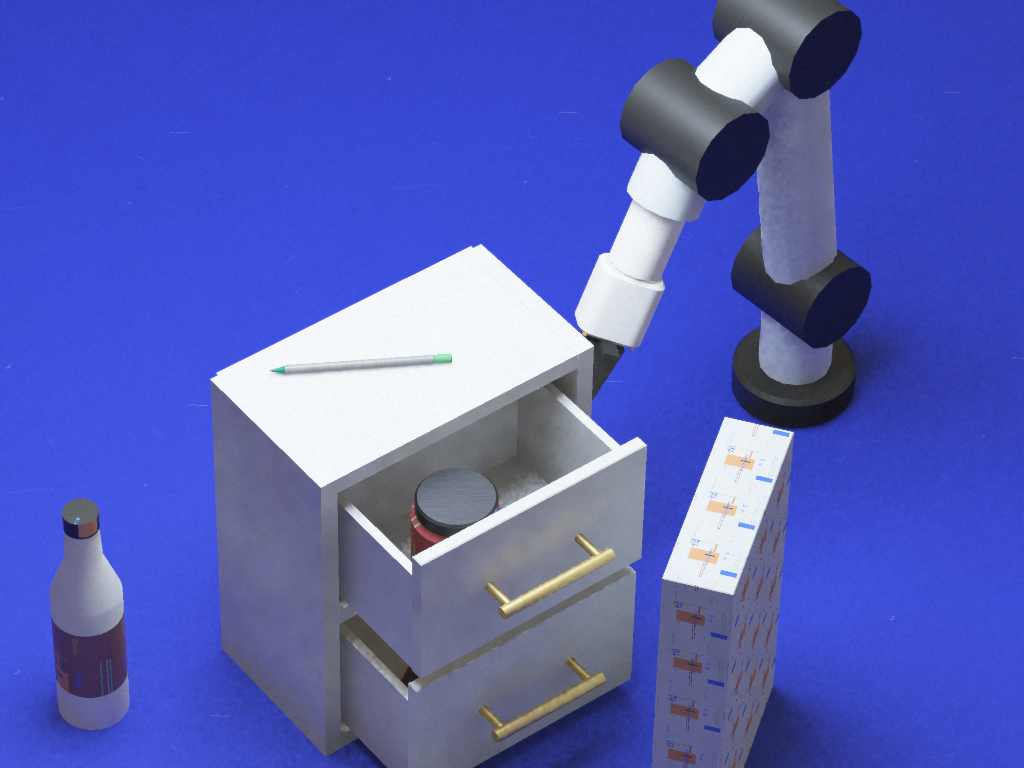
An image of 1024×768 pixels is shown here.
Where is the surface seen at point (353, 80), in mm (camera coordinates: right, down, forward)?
(-154, -295, 4433)

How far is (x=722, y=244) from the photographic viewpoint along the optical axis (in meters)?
4.271

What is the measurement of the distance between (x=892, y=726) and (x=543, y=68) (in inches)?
35.48

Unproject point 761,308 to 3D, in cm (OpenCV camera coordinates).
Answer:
(22.1, -6.7, 403.8)

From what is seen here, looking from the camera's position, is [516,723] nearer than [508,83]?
Yes

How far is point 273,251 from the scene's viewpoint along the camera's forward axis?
4.254 m

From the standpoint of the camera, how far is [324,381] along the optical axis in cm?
367.1

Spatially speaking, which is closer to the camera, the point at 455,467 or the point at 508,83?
the point at 455,467

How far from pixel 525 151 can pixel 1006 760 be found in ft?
2.838

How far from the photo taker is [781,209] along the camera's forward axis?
12.888 feet

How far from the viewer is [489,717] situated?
3.724 m

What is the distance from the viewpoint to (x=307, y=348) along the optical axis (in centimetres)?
369.8

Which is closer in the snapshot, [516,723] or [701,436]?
[516,723]

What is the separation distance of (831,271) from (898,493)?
0.692ft

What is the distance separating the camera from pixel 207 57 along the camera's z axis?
4.454m

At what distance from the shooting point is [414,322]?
3722mm

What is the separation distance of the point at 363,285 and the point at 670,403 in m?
0.319
